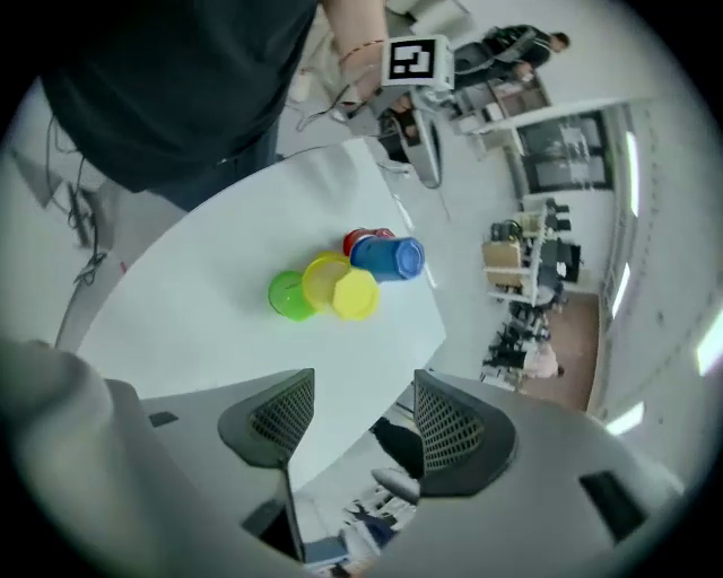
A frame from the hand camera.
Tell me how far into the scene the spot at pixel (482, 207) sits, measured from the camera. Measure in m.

2.152m

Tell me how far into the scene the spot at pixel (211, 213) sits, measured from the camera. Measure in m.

0.189m

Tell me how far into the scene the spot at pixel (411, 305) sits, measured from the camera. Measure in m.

0.405m

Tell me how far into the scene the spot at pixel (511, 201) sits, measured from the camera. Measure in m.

3.007m

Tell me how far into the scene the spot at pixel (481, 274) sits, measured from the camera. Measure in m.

2.213m

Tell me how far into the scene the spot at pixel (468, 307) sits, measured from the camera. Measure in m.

2.072m

